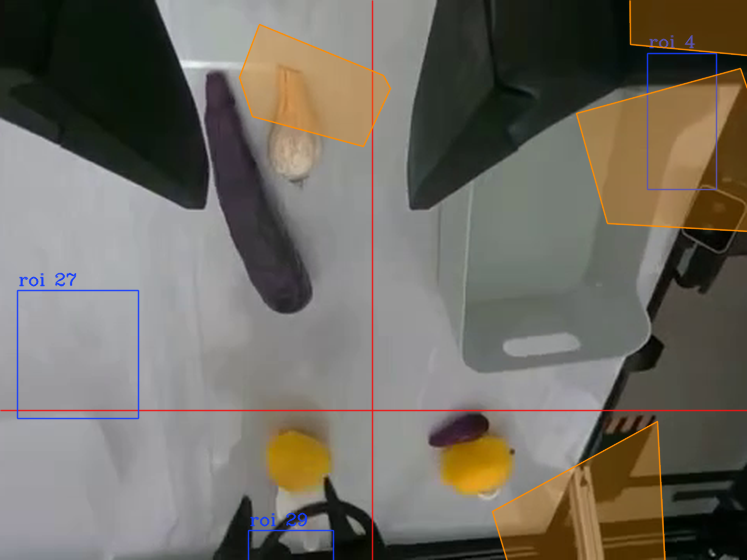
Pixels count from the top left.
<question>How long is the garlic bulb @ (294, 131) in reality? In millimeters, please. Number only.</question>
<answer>62</answer>
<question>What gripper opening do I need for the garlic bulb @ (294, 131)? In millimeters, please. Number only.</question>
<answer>30</answer>
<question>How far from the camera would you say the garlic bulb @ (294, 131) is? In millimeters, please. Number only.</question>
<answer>303</answer>
